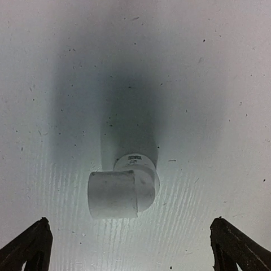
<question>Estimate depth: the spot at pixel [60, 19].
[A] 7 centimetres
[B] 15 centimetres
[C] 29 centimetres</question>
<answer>B</answer>
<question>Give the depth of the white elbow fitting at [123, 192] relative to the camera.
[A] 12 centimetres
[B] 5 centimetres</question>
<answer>A</answer>
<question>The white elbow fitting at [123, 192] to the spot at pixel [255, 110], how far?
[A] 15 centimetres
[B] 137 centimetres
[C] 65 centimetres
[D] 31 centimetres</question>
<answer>A</answer>
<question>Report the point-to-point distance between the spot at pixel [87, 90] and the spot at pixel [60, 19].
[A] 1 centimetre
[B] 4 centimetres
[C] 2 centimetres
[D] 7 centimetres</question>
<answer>D</answer>
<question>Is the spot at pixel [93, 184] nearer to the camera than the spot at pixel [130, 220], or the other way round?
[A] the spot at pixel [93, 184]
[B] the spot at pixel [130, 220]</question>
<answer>A</answer>
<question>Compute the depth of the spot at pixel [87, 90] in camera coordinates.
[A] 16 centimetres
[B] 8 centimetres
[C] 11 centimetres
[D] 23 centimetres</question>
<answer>A</answer>
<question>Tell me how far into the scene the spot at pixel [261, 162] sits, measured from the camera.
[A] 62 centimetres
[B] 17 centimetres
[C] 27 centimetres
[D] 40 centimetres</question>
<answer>B</answer>
